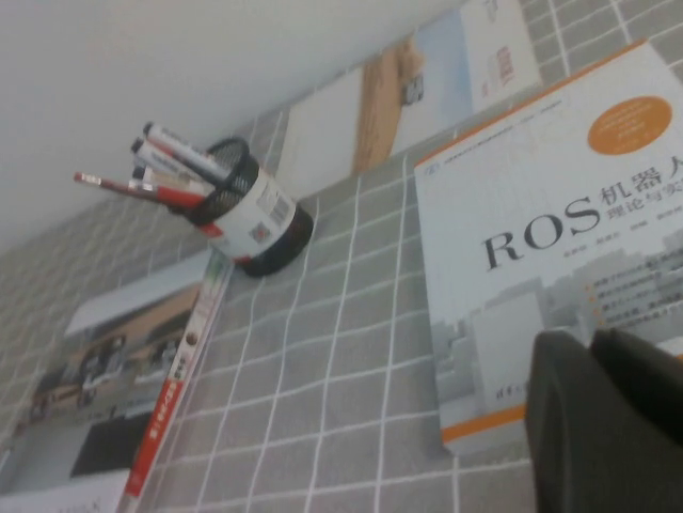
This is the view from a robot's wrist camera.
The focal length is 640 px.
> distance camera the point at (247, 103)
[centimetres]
83.6
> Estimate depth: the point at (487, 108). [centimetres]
52.7
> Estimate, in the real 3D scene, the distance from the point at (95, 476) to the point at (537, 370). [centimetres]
45.9
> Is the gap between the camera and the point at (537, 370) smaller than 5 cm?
nope
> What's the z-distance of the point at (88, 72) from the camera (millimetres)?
829
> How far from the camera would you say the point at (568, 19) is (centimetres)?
54.7
